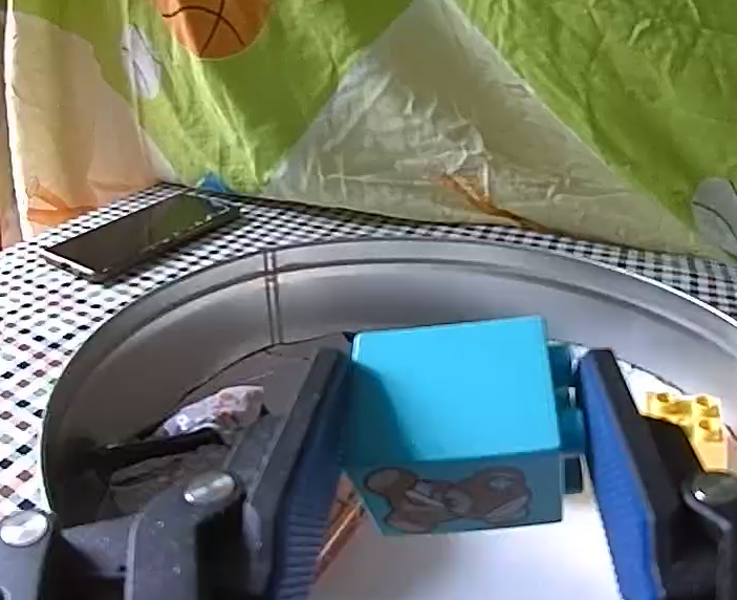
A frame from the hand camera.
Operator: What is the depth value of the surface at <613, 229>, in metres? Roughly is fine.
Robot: 0.49 meters
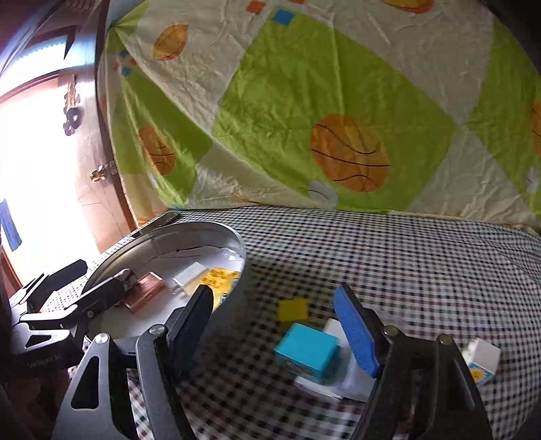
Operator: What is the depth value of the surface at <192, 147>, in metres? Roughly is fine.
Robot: 0.48 meters
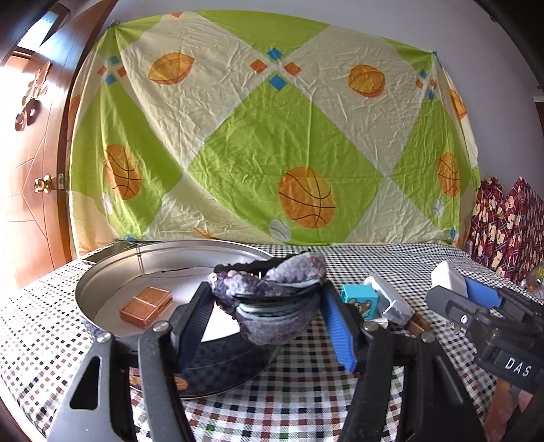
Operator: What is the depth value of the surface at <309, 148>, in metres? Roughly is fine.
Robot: 0.48 meters
